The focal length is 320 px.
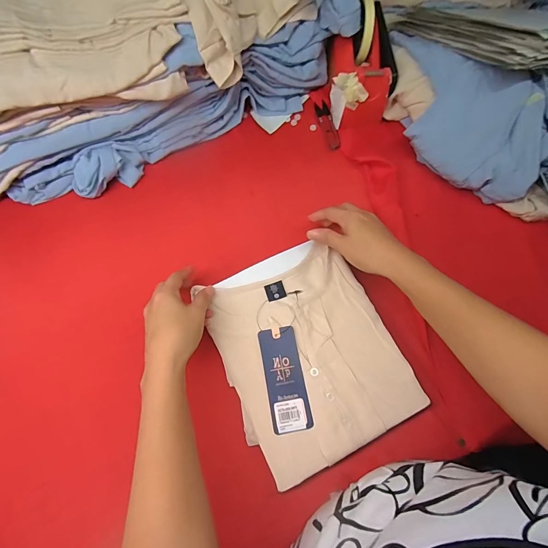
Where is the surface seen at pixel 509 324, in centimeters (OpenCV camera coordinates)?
(22.2, 4.8, 30.2)

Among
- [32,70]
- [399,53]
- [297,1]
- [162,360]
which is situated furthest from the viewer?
[399,53]

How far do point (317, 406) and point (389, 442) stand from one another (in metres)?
0.103

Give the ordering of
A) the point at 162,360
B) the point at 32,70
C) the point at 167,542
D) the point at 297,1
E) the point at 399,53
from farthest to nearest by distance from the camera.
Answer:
1. the point at 399,53
2. the point at 297,1
3. the point at 32,70
4. the point at 162,360
5. the point at 167,542

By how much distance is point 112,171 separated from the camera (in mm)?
488

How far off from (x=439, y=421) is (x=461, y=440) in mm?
36

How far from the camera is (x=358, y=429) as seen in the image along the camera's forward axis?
37.0 centimetres

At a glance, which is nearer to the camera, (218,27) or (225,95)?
(218,27)

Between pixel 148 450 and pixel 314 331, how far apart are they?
220 millimetres

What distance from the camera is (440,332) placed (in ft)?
1.138

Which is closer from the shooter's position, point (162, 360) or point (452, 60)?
point (162, 360)

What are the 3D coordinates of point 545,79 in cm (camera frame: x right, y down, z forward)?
(38.9, -27.8, 45.9)

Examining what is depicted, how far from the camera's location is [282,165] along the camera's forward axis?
21.44 inches

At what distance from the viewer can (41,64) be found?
39.1cm

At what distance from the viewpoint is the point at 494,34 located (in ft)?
1.516

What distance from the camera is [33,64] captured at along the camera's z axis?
1.276 feet

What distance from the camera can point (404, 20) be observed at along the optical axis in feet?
1.832

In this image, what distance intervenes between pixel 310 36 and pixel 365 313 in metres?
0.427

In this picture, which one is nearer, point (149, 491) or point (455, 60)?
point (149, 491)

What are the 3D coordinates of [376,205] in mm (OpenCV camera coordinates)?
(157, -105, 492)

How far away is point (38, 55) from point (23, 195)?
201 mm

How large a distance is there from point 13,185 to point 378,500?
62.3 cm

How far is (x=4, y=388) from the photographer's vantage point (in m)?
0.431
